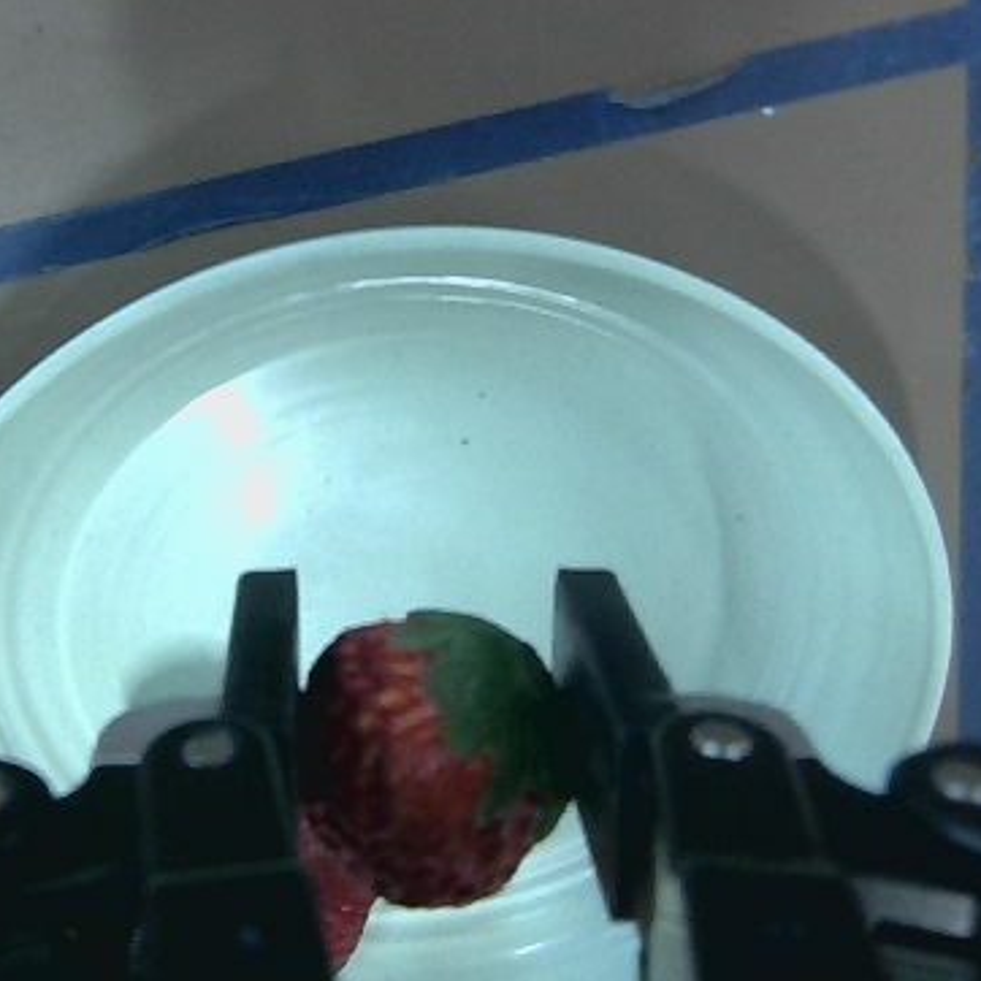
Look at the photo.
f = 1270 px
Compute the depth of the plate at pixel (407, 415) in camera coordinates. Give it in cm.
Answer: ~22.5 centimeters.
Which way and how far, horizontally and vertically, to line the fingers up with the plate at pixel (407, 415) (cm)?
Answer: 0.1 centimeters left and 1.0 centimeters up.
